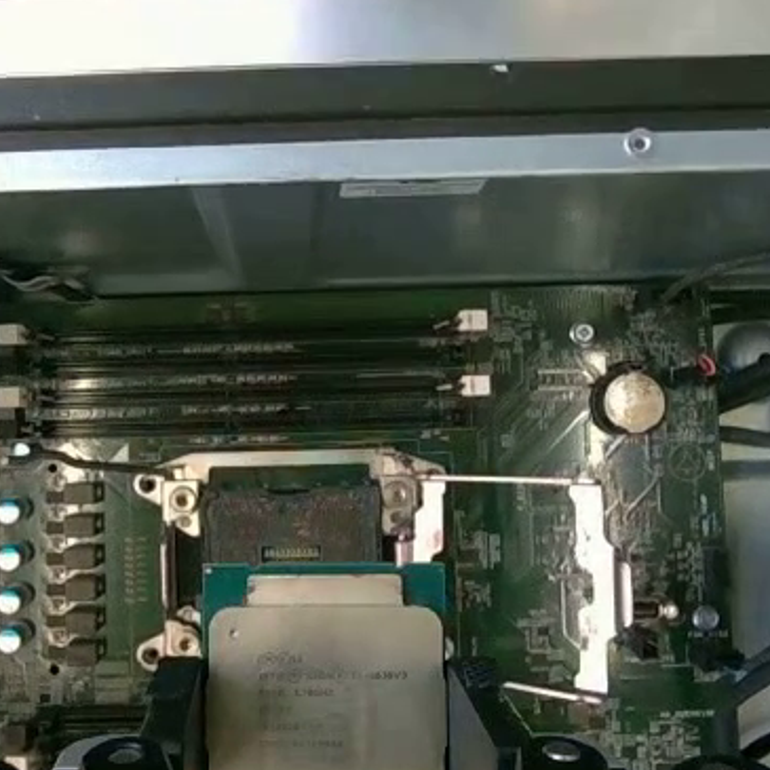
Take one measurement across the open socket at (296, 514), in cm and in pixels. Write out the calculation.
Physical size ~ 5.9 cm
Edges: (199, 516), (380, 513)
Size in the image = sqrt((380 - 199)**2 + (516 - 513)**2) = 181 px
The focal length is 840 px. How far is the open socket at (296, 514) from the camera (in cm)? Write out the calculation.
Depth = focal length * physical size / size in the image = 840 * 5.9 / 181 = 27.4 cm
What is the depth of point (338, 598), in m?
0.157
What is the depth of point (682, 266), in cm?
26.4
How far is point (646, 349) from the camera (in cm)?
27.8
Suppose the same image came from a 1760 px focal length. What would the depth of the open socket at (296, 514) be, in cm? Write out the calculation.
Depth = focal length * physical size / size in the image = 1760 * 5.9 / 181 = 57.4 cm
